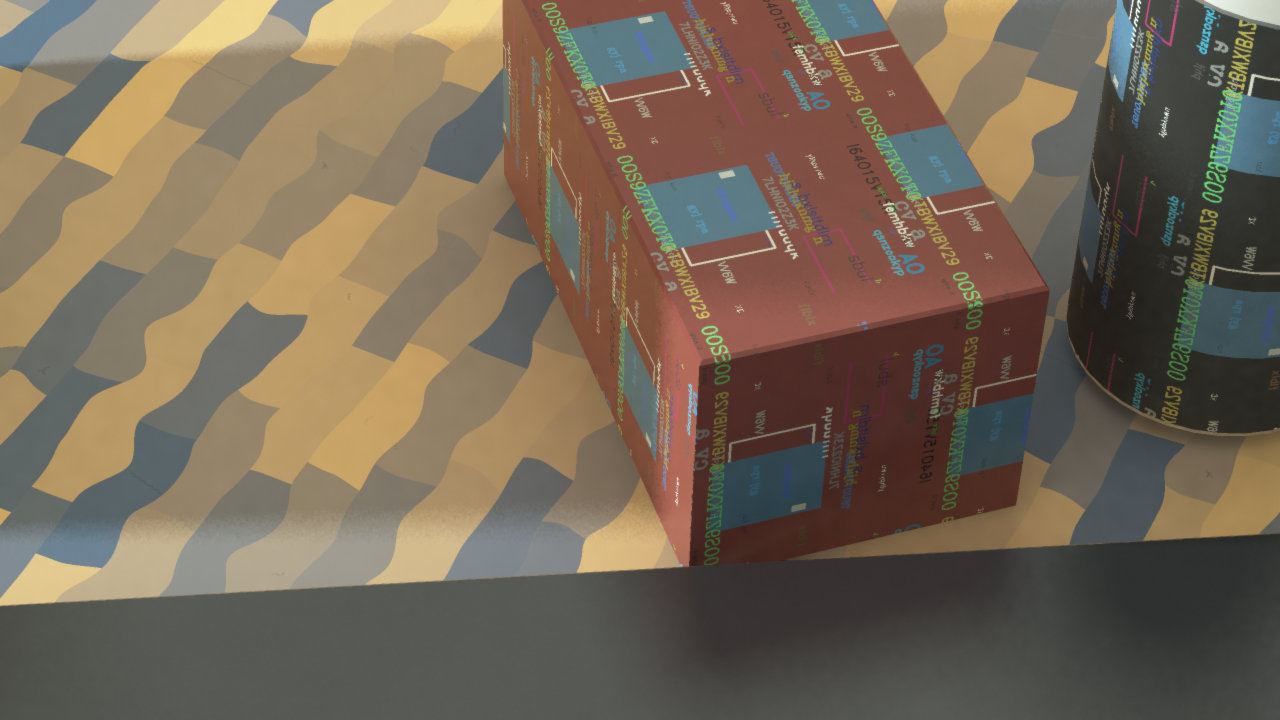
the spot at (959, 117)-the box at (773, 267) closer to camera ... The box at (773, 267)
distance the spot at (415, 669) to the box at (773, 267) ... 0.11 metres
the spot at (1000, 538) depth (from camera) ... 0.68 metres
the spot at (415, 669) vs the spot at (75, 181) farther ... The spot at (75, 181)
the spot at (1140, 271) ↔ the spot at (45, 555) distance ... 0.24 metres
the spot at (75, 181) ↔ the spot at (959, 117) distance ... 0.21 metres
